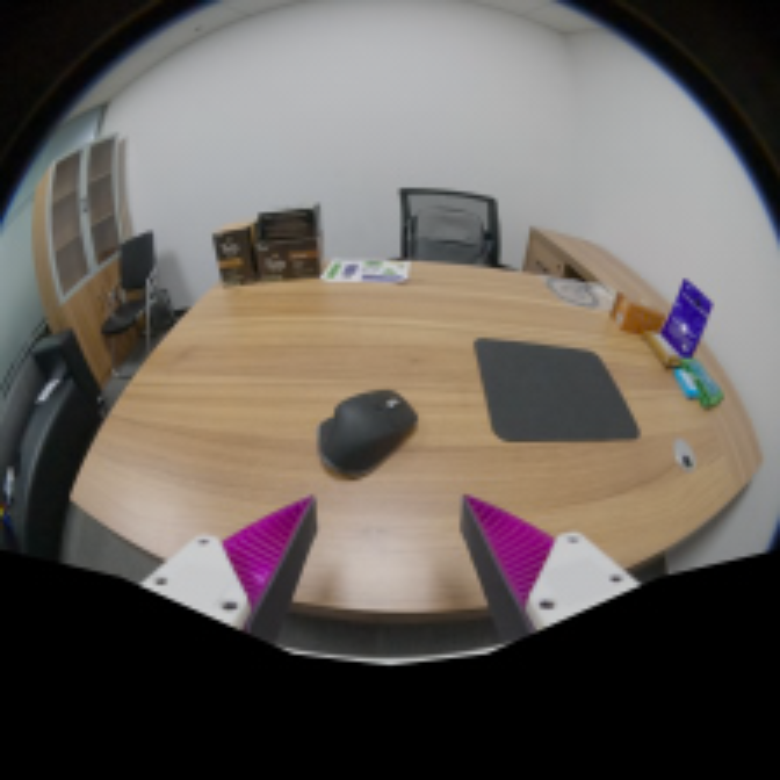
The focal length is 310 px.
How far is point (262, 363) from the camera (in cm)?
43.1
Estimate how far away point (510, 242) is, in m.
1.65
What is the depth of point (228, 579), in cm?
7.2
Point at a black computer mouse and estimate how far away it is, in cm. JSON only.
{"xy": [363, 430], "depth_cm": 29.5}
